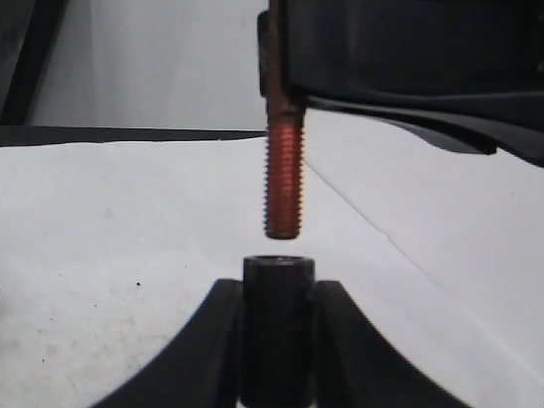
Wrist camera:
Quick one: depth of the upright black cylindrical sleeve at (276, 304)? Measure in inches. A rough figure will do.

4 inches, roughly.

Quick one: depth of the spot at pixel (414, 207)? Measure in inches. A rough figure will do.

31 inches, roughly.

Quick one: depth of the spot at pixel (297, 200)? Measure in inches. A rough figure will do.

5 inches, roughly.

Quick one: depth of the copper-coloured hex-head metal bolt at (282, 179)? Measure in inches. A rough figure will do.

4 inches, roughly.

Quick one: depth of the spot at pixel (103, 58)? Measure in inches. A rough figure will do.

49 inches, roughly.

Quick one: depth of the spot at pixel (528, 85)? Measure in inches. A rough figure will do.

4 inches, roughly.

